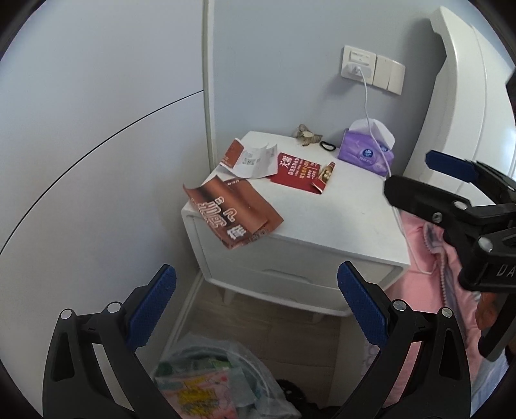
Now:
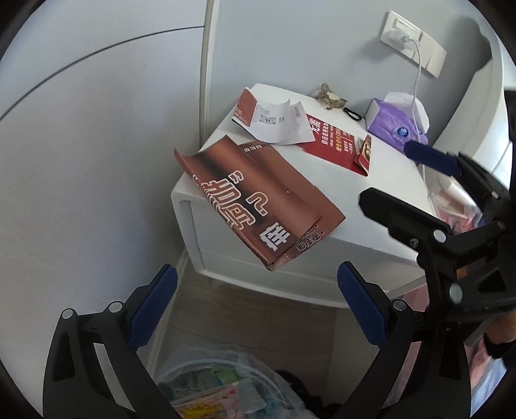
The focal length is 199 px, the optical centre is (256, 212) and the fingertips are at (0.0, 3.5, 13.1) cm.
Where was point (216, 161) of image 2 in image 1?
[209, 191]
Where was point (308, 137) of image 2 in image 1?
[273, 171]
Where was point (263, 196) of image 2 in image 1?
[234, 210]
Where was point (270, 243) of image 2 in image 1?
[232, 235]
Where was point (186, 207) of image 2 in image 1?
[191, 220]
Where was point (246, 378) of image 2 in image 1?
[238, 368]
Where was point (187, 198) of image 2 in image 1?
[190, 213]
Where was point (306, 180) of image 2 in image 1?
[264, 200]
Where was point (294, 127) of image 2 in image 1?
[266, 165]
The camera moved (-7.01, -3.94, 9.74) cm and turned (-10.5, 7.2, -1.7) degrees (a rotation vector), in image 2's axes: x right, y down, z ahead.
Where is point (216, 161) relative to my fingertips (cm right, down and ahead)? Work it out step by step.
Same point in image 1: (209, 191)
Lens distortion: small
Corrected for the turn = (209, 191) rotated by (10.5, -7.2, 1.7) degrees = (180, 149)
Parallax in x = 180 - 216 = -36 px
Pixels from centre = 180 - 256 = -76 px
Depth = (focal length * move right - pixels from centre * move ahead) / parallax = (199 * (-7.01) - (-76) * 9.74) / (-36) = (-1394.99 - (-740.24)) / (-36) = -654.75 / (-36) = 18.2 cm
Right of the camera = (x - centre x) * depth / focal length = (216 - 256) * 18.2 / 199 = -3.7 cm
Down from the camera = (y - centre y) * depth / focal length = (161 - 212) * 18.2 / 199 = -4.7 cm
Offset = (right, down, depth) - fingertips = (-3.7, -4.7, 18.2) - (0.0, 3.5, 13.1) = (-3.7, -8.2, 5.1) cm
If I closed now, would that point be between the fingertips? no
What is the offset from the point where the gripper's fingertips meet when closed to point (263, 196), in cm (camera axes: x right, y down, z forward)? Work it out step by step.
Same point in image 1: (234, 210)
Lens distortion: small
Corrected for the turn = (234, 210) rotated by (10.5, -7.2, 1.7) degrees = (208, 171)
Parallax in x = 208 - 263 = -55 px
Pixels from centre = 208 - 256 = -48 px
Depth = (focal length * move right - pixels from centre * move ahead) / parallax = (199 * (-7.01) - (-48) * 9.74) / (-55) = (-1394.99 - (-467.52)) / (-55) = -927.47 / (-55) = 16.9 cm
Right of the camera = (x - centre x) * depth / focal length = (263 - 256) * 16.9 / 199 = 0.6 cm
Down from the camera = (y - centre y) * depth / focal length = (196 - 212) * 16.9 / 199 = -1.4 cm
Offset = (right, down, depth) - fingertips = (0.6, -1.4, 16.9) - (0.0, 3.5, 13.1) = (0.6, -4.9, 3.8) cm
If I closed now, would that point be between the fingertips? no
